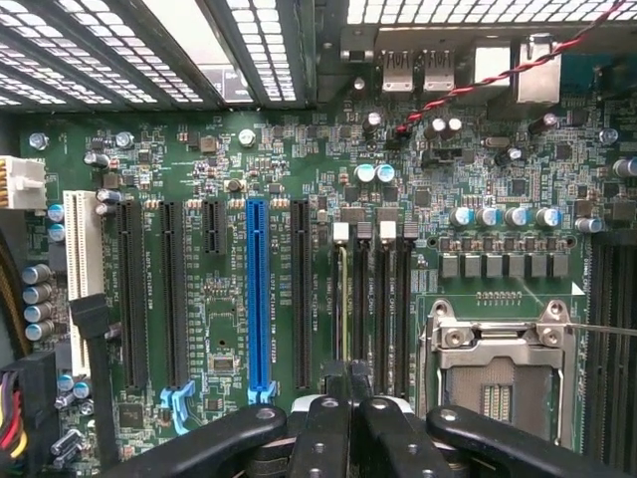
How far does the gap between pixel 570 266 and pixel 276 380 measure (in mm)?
154

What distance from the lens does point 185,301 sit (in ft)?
0.629

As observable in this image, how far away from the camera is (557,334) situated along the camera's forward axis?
0.601 ft

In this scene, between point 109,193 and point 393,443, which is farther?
point 109,193

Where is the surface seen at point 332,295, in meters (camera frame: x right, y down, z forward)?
(0.007, 0.025, 0.189)

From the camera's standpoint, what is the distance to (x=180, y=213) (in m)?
0.185

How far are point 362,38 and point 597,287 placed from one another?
0.158 meters

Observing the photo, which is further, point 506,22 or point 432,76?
point 432,76

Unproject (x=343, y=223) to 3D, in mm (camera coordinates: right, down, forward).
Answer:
(11, -9, 169)

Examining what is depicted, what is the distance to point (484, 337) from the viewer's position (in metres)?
0.187

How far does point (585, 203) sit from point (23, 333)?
0.279m

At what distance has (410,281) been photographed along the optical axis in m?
0.186

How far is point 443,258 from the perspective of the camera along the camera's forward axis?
0.597 feet

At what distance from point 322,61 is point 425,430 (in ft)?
0.466

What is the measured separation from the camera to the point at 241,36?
11.0cm

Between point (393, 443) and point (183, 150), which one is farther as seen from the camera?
point (183, 150)

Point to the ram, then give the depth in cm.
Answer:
(342, 299), 18.8 cm

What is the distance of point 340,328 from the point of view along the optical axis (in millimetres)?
189
